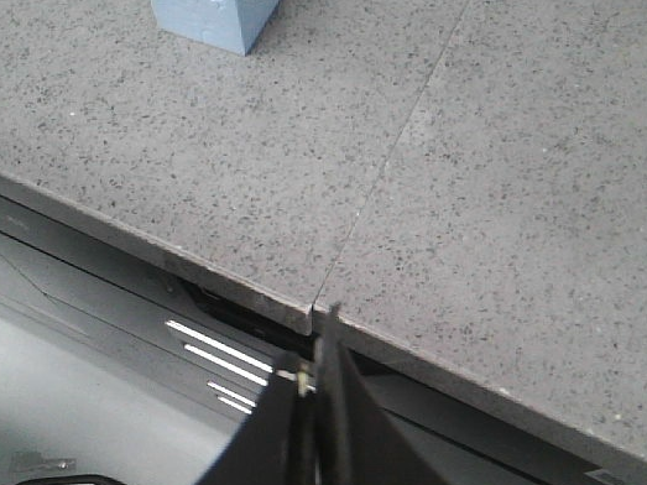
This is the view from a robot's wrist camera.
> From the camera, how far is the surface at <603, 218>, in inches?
12.8 in
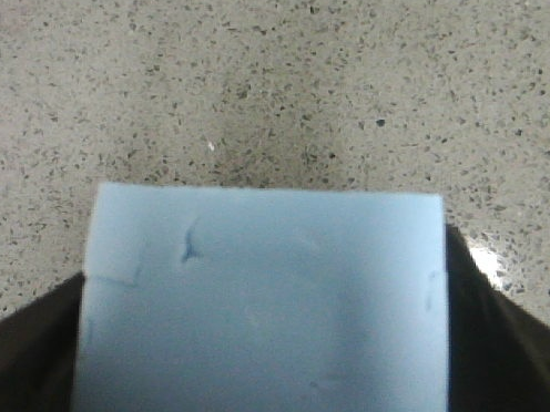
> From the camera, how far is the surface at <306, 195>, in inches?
3.5 in
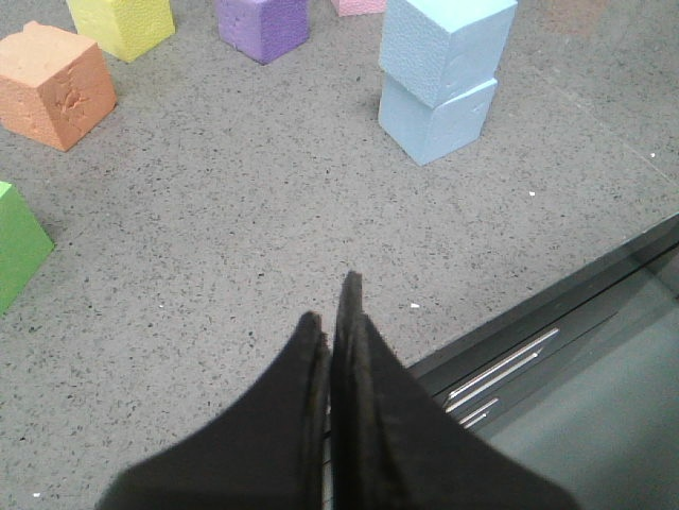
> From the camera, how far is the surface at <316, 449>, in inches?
3.2 in
